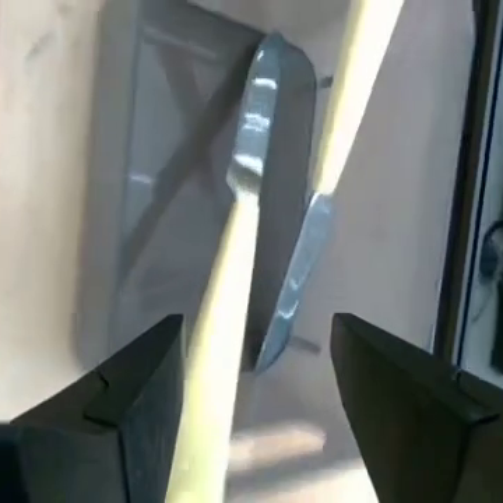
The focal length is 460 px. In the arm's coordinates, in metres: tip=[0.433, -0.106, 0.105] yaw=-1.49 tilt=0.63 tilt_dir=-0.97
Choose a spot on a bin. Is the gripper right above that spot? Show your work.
Bin: at (141, 182)
Spot straight below the gripper: (112, 285)
Gap right in the picture ≈ 0.014 m
Gap up in the picture ≈ 0.044 m
Picture right, in the arm's axes = (cos(yaw), sin(yaw)) = (cos(-1.49), sin(-1.49)) = (0.081, -0.997)
Picture up, in the arm's axes = (-sin(yaw), cos(yaw)) = (0.997, 0.081)
Move = gap right · picture right + gap up · picture up = 0.014 · (0.081, -0.997) + 0.044 · (0.997, 0.081) = (0.045, -0.010) m
Goal = tip + move = (0.433, -0.106) + (0.045, -0.010) = (0.478, -0.116) m
Length of the move = √(0.045² + (-0.010)²) = 0.046 m
Lined up (within 0.02 m)? 0.046 ≥ 0.02, so no
